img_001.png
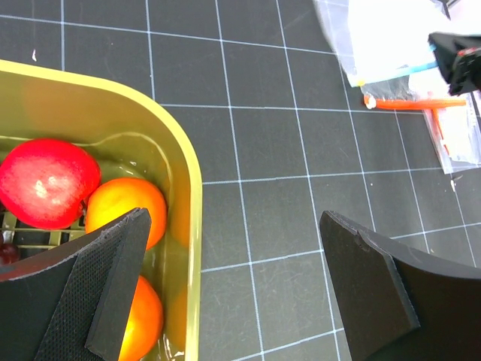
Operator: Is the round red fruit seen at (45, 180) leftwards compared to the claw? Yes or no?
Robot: yes
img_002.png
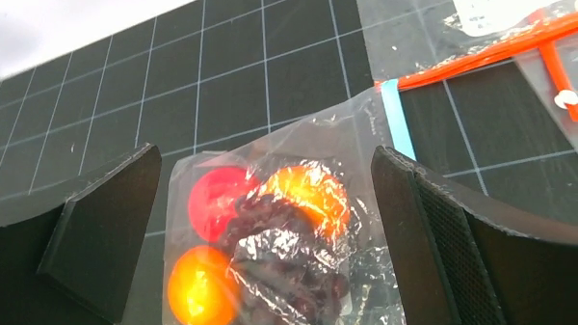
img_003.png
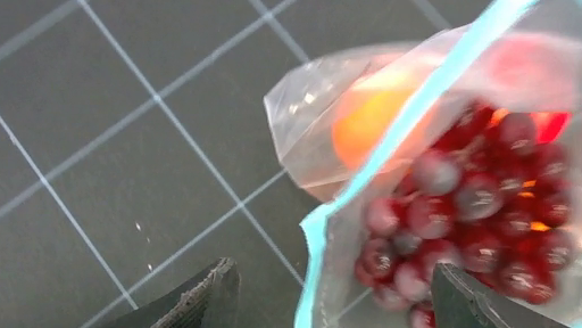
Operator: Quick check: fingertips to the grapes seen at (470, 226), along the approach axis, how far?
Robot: 5.0 cm
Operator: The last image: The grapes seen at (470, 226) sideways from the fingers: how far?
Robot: right: 6.3 cm
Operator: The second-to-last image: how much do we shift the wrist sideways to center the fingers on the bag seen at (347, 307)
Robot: right: 7.1 cm
